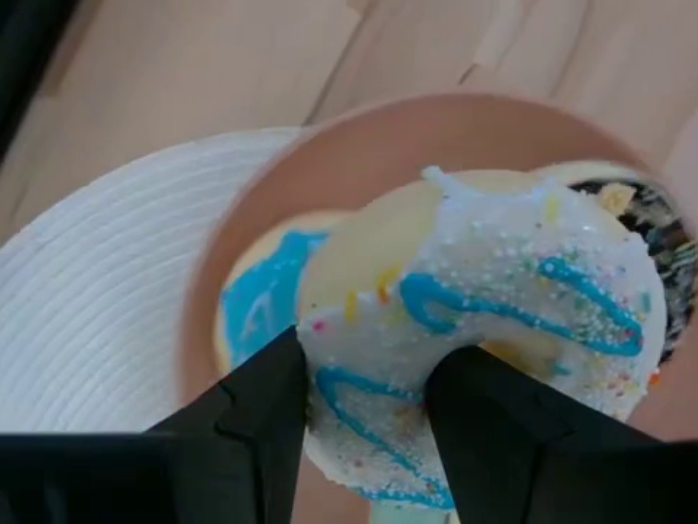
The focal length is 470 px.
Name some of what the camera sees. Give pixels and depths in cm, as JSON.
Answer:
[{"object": "blue-iced donut", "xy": [253, 291], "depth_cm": 15.2}, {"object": "cream donut", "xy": [496, 304], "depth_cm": 8.6}]

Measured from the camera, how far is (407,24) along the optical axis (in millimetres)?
175

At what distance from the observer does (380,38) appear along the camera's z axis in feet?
0.572

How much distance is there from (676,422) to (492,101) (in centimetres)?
13.7

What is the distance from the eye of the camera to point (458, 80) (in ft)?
0.583

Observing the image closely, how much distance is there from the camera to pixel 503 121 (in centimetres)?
15.7

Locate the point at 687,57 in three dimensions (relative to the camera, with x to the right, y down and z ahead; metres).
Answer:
(0.126, -0.076, 0.182)

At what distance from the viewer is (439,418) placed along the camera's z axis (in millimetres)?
91

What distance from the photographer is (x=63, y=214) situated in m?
0.171

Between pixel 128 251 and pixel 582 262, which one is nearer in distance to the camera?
pixel 582 262

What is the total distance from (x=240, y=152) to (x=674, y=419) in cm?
18.9

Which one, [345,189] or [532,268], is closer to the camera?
[532,268]

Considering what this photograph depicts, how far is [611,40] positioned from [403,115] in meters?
0.088

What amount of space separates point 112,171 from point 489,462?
16.1 cm

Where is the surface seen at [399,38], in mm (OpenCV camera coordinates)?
(18, -82, 175)

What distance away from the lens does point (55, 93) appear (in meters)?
0.169

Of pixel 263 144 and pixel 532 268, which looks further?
pixel 263 144

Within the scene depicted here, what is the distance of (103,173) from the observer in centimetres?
17.3
